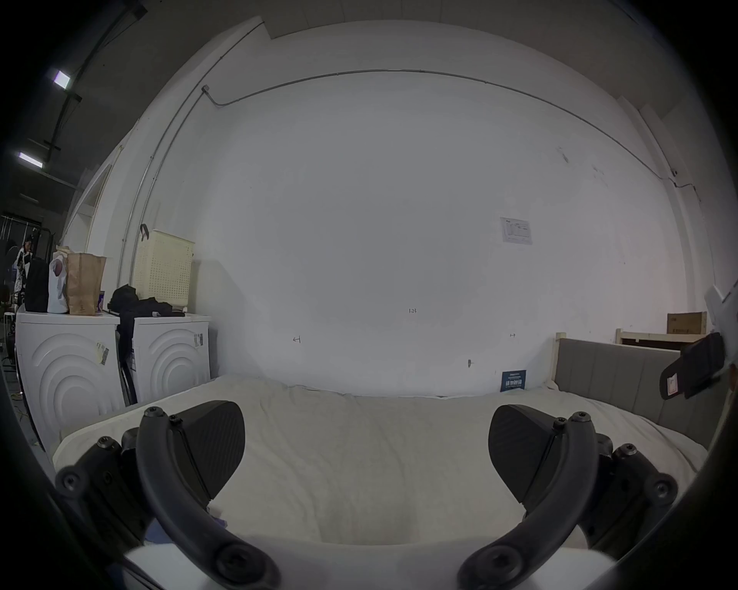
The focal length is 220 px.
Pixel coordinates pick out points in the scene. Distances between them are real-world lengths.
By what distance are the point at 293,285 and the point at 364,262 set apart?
43.7 centimetres

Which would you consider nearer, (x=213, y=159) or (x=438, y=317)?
(x=438, y=317)

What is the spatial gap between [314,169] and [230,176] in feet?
2.496

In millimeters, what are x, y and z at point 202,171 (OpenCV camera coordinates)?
(-1526, -1142, 1408)

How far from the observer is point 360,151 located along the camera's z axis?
4.137 ft

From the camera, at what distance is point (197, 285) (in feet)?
4.300

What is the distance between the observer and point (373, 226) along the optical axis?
47.75 inches

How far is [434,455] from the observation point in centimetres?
53.4

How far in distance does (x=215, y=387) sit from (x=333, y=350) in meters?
0.665

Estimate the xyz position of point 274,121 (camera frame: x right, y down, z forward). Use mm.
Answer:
(-813, -1495, 1367)

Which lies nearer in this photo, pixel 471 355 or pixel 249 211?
pixel 471 355

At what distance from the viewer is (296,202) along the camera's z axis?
1.272 meters

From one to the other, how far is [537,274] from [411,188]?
951mm

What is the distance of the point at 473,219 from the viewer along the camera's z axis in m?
1.163

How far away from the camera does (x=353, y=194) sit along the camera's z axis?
1.240 m

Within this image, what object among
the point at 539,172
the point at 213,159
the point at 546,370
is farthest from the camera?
the point at 213,159

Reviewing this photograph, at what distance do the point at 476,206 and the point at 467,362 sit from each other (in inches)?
36.26

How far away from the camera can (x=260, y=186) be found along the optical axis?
51.72 inches

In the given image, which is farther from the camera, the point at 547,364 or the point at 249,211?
the point at 249,211

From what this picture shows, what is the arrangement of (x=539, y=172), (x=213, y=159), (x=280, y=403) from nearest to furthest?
(x=280, y=403), (x=539, y=172), (x=213, y=159)

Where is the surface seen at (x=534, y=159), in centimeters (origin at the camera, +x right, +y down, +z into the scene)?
(126.9, -105.2, 114.4)

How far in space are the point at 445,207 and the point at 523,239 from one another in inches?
21.49

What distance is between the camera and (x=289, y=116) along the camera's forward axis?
1.356m
